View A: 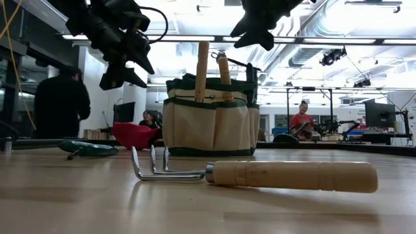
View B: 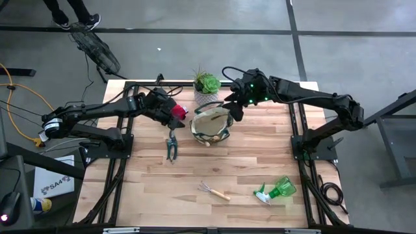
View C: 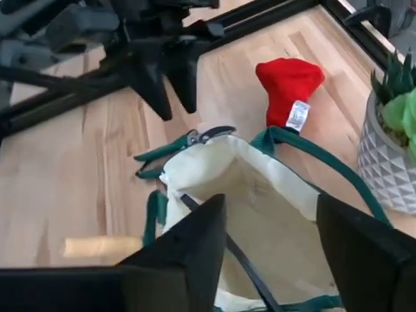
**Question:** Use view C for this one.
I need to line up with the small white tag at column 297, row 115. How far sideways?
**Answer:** Right by 2.1 inches.

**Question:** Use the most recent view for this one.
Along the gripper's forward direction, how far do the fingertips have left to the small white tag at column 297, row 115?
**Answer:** 10.9 inches.

